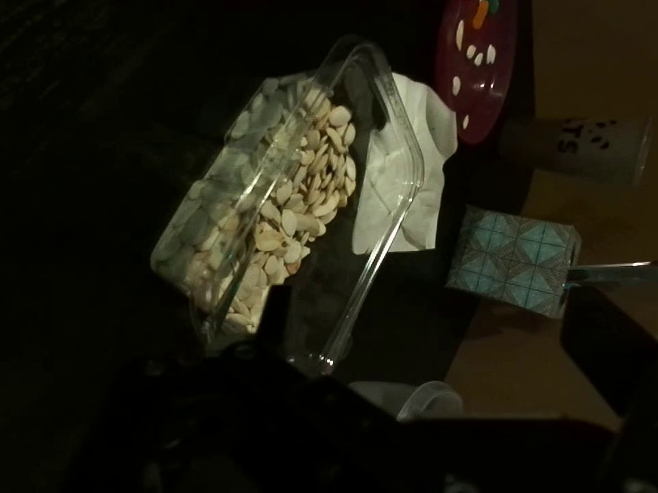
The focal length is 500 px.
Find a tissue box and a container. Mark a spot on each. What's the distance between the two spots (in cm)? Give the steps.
Tissue box: at (515, 255), depth: about 58.9 cm
Container: at (220, 235), depth: about 25.4 cm
Gap across the image: about 27.2 cm
Depth gap = 58.9 - 25.4 = 33.5 cm
Total distance = sqrt(gap across the image^2 + depth gap^2) = sqrt(27.2^2 + 33.5^2) = 43.2 cm
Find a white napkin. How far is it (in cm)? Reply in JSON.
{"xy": [430, 115], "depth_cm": 47.5}
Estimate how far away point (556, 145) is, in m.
0.63
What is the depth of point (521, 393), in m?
0.69
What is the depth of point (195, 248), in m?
0.25
